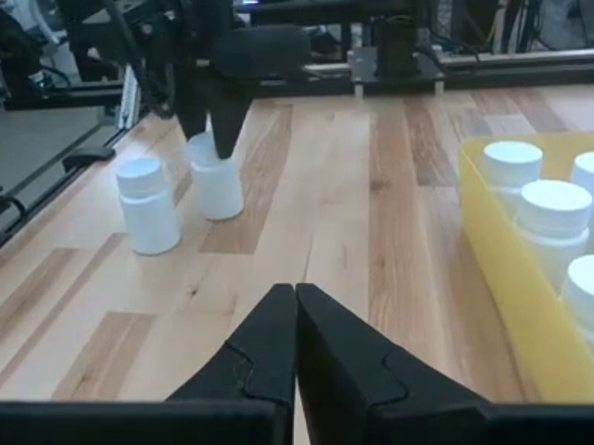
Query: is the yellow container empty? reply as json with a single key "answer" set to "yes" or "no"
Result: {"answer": "no"}
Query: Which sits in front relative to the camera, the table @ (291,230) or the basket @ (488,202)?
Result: basket
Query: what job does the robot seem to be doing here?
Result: moving white bottles around
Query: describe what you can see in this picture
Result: a wooden tabletop has two white bottles standing on the left, with a dark robot gripper over one of them. on the right there's a yellow container holding several more white bottles. black gripper fingers poke in from the bottom, and there's some equipment and cables in the background.
